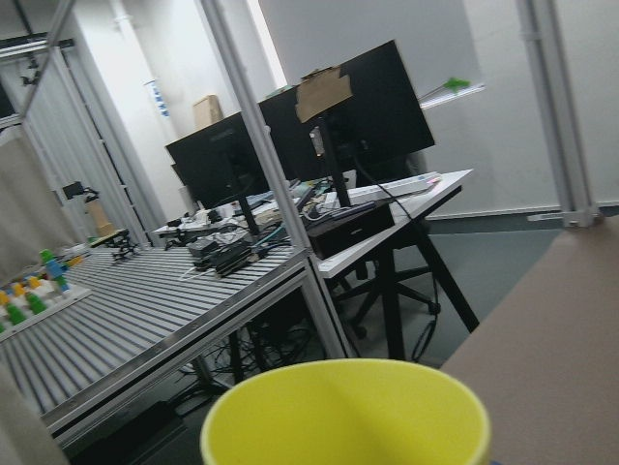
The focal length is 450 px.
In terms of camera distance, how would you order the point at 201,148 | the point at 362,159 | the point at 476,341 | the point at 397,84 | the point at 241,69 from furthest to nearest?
the point at 201,148 → the point at 362,159 → the point at 397,84 → the point at 241,69 → the point at 476,341

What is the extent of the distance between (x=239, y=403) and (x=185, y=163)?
5.377 ft

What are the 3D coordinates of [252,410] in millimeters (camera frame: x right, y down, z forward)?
(-20, 63, 161)

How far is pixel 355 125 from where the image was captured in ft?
4.443

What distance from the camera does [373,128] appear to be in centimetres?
133.5

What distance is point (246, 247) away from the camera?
114.3 centimetres

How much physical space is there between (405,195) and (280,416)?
1.347m

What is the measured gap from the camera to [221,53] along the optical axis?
35.57 inches

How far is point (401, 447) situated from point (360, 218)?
100.4 centimetres

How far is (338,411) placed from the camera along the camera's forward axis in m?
0.174

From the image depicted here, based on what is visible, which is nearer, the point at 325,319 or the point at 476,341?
the point at 476,341

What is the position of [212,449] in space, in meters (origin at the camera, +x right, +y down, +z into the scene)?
(-0.030, 0.067, 0.140)

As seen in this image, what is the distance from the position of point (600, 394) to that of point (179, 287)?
3.366 feet

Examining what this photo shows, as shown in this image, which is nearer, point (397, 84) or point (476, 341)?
point (476, 341)

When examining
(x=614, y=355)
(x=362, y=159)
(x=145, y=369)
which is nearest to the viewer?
(x=614, y=355)

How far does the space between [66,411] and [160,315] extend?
30.3 cm

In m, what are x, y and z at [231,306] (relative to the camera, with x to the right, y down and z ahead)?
(-0.159, 0.147, 0.918)

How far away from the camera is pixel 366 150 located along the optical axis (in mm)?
1374

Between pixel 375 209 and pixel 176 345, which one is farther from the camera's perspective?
pixel 375 209

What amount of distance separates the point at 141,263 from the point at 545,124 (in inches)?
58.15

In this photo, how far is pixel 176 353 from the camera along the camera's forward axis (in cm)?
86.0

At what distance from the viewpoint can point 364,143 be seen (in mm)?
1366

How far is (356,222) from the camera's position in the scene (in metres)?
1.159
